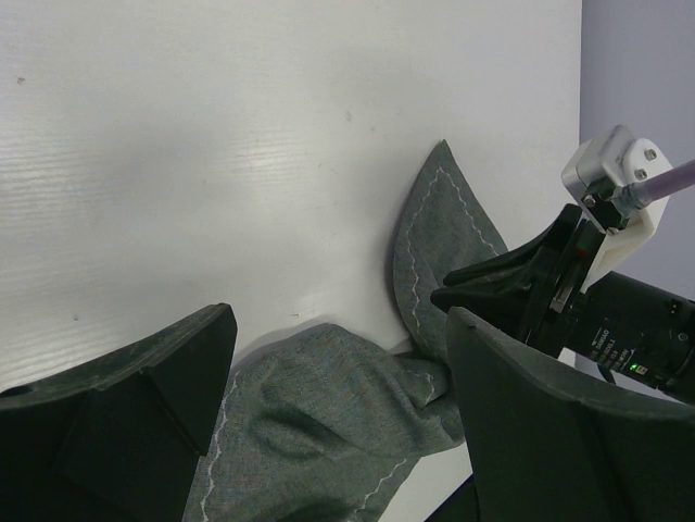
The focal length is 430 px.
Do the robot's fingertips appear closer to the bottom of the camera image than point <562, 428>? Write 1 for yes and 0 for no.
0

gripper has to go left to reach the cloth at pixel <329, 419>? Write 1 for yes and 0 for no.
1

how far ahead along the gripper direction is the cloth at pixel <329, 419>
1.3 inches

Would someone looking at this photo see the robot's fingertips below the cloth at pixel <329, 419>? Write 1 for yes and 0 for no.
0

